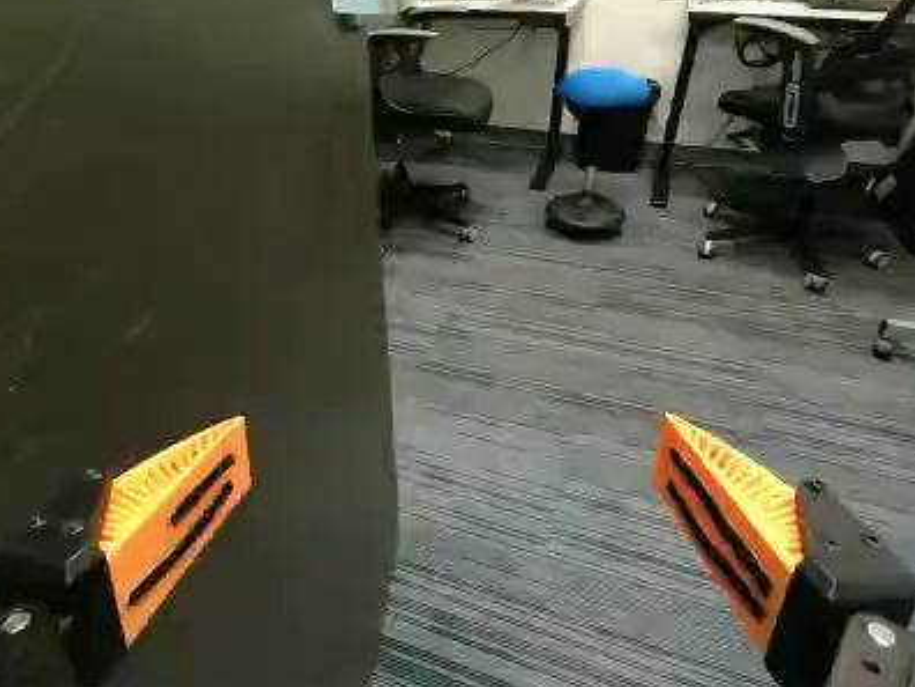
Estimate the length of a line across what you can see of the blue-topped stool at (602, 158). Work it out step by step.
True size ≈ 59.3 cm
Edges: (595, 236), (610, 70)
Apparent size = √((610 - 595)² + (236 - 70)²) = 167 px
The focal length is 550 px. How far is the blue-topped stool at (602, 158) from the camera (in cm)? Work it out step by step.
Depth = focal length × true size / apparent size = 550 × 59.3 / 167 = 195.3 cm
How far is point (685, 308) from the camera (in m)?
1.789
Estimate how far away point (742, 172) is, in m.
2.628
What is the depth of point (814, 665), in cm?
10.7
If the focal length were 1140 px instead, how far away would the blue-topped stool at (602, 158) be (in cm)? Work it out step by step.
Depth = focal length × true size / apparent size = 1140 × 59.3 / 167 = 404.8 cm
